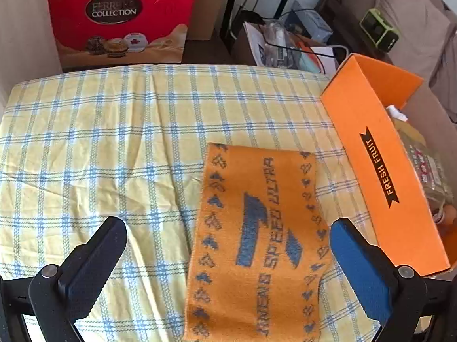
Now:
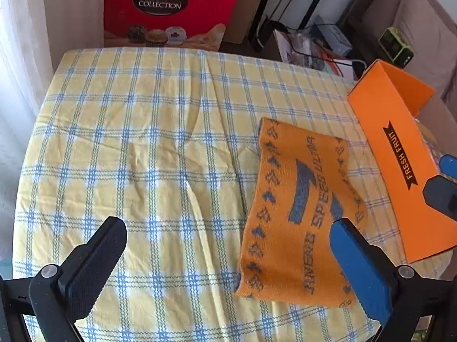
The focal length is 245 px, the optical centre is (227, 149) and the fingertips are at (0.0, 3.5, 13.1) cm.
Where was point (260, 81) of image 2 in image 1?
[214, 94]
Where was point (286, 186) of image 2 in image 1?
[230, 229]
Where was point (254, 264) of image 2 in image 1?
[201, 310]
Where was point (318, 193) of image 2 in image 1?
[270, 233]
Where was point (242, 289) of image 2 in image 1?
[187, 336]
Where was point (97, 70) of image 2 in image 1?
[41, 105]
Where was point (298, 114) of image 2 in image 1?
[257, 128]
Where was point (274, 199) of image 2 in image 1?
[216, 245]
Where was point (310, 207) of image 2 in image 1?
[261, 248]
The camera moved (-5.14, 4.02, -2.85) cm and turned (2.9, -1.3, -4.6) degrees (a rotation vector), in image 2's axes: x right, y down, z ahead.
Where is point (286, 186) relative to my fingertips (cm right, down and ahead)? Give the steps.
Same point in image 1: (230, 229)
Lens distortion: small
Without the rotation = (230, 229) rotated by (-2.9, 1.3, 4.6) degrees = (229, 243)
Parallax in x = 229 - 286 = -57 px
Pixels from centre = 229 - 227 = 2 px
Depth = (focal length * move right - pixels from centre * move ahead) / parallax = (245 * (-5.14) - 2 * (-2.85)) / (-57) = (-1259.3 - (-5.7)) / (-57) = -1253.6 / (-57) = 22.0 cm
Right of the camera ~ 5.5 cm
Down from the camera ~ 3.3 cm
From the fingertips = (right, down, depth) - fingertips = (5.5, 3.3, 22.0) - (0.0, 3.5, 13.1) = (5.5, -0.2, 8.9) cm
Between the fingers? no
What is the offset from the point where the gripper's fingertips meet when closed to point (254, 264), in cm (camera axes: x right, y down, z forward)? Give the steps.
Same point in image 1: (201, 310)
Lens distortion: too large to triangulate
Estimated depth ~ 19.0 cm
Right of the camera ~ 2.3 cm
Down from the camera ~ 9.7 cm
From the fingertips = (right, down, depth) - fingertips = (2.3, 9.7, 19.0) - (0.0, 3.5, 13.1) = (2.3, 6.2, 5.9) cm
Between the fingers? no
